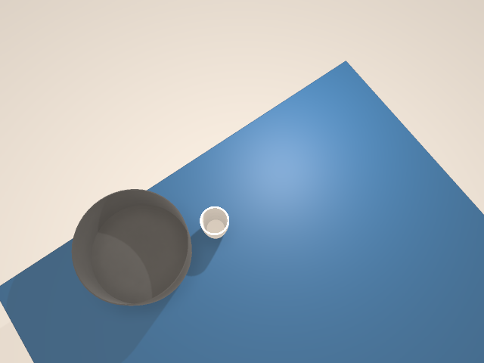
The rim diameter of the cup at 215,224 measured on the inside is 6.1cm.
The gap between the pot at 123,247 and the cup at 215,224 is 3.1cm.
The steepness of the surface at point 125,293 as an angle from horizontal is 0 deg.
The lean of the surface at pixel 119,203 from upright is 2 deg.
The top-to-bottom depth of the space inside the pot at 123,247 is 12.2cm.
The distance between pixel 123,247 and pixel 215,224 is 23.8cm.
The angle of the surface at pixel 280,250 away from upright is 90 deg.
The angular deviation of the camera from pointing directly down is 17 deg.
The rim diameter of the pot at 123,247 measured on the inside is 25.5cm.
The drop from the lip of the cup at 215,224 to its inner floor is 9.2cm.
